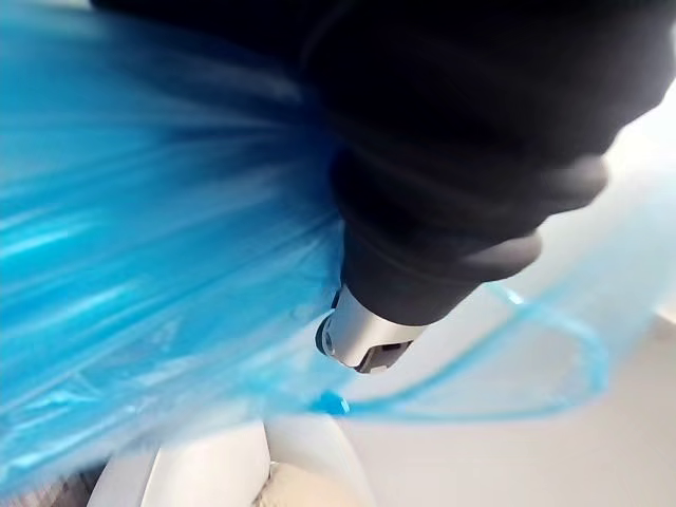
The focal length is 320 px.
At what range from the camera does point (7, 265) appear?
156 mm

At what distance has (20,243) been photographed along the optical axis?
15.6 centimetres

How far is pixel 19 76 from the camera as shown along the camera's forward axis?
138 millimetres

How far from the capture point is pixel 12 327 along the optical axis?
0.580ft

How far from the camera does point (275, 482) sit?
0.825 m

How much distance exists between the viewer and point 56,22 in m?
0.133

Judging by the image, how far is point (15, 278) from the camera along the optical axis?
16.1 centimetres

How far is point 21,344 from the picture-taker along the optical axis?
187 mm

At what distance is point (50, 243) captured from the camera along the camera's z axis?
0.542 feet
